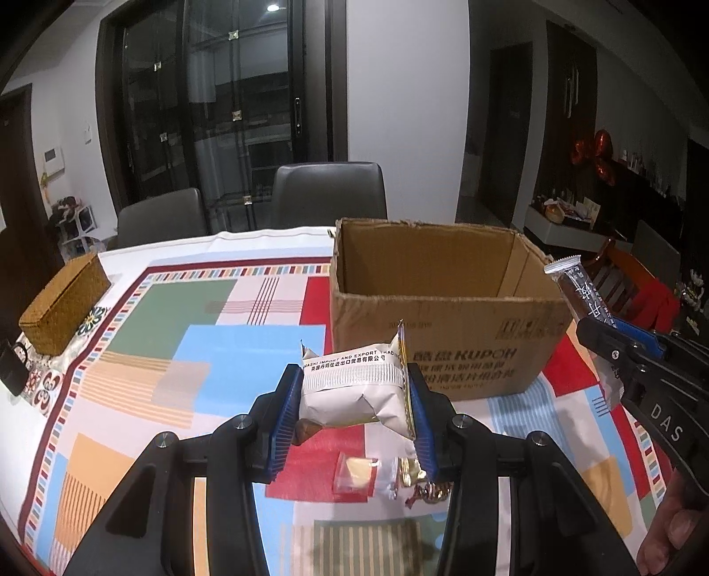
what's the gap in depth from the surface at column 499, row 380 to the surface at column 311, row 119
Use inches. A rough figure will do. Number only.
35
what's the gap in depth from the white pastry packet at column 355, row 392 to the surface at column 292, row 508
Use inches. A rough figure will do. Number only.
4
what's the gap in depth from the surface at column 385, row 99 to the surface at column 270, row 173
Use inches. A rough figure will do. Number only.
13
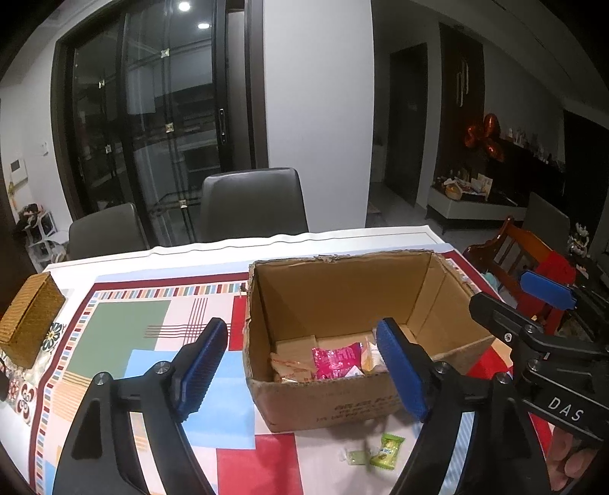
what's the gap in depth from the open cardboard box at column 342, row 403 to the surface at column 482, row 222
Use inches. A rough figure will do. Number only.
75
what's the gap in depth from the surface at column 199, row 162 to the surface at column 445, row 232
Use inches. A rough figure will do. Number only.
34
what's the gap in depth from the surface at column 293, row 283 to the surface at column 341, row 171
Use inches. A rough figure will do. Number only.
39
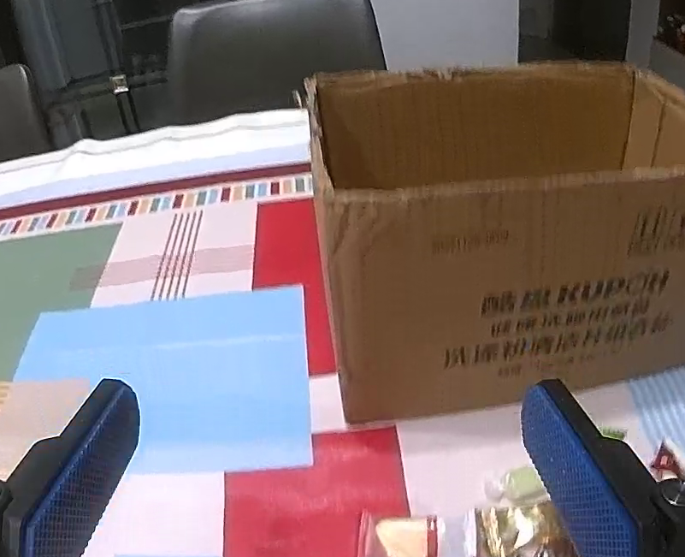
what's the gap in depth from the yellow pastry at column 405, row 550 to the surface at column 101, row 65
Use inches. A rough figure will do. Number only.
45
